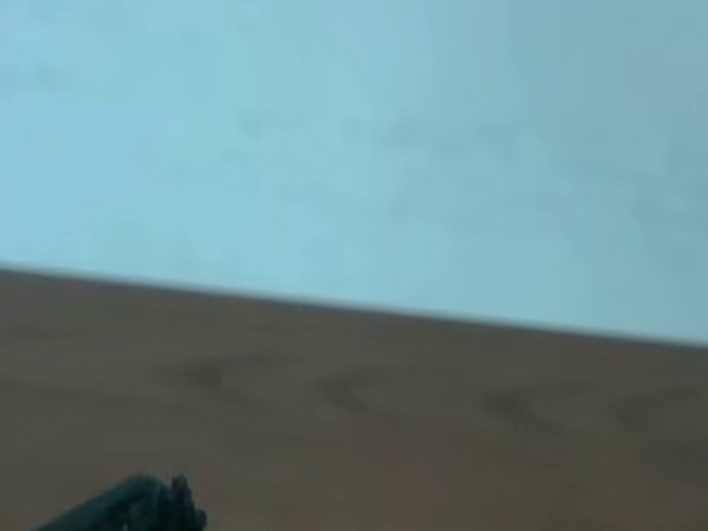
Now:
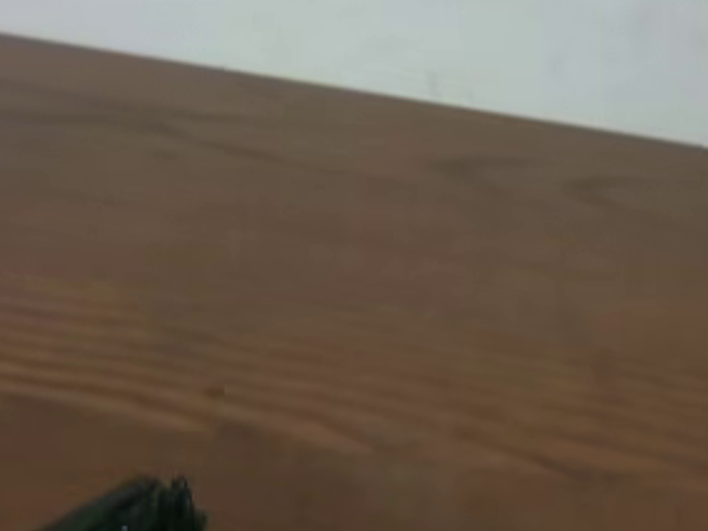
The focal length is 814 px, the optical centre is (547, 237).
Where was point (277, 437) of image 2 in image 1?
out of view
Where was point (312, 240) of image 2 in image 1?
[19, 497]
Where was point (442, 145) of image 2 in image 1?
[190, 347]
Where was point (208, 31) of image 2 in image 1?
out of view
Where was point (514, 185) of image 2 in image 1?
[264, 393]
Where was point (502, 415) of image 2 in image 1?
out of view
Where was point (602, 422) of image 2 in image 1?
out of view
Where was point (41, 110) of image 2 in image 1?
out of view
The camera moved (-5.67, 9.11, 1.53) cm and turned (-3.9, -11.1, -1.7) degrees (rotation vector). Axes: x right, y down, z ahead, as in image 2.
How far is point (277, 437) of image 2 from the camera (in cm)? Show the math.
Match in image 1: out of view, so can't triangulate
Depth ≈ 31.1 cm
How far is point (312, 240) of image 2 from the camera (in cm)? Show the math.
Match in image 1: (19, 497)
Lens distortion: too large to triangulate
Depth ≈ 42.9 cm
